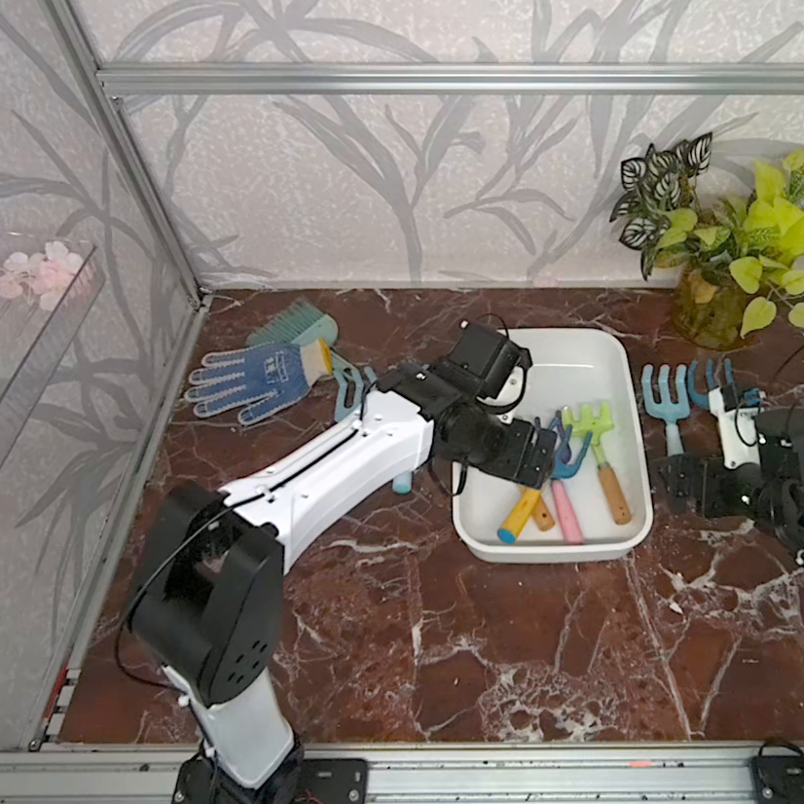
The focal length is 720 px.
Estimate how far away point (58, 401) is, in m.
0.920
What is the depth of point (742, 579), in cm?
91.0
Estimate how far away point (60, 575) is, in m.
0.918
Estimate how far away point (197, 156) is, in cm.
107.0
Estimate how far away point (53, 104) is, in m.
0.901
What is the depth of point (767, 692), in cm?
82.2
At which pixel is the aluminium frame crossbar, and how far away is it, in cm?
(114, 81), 95.2 cm
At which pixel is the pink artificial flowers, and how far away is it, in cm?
(45, 276), 77.9 cm
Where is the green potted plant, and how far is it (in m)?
(732, 265), 0.941 m
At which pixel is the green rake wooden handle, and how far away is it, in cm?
(601, 420), 104.7 cm
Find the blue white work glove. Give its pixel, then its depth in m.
(248, 383), 1.099 m
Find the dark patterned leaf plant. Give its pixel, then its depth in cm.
(656, 183), 105.5 cm
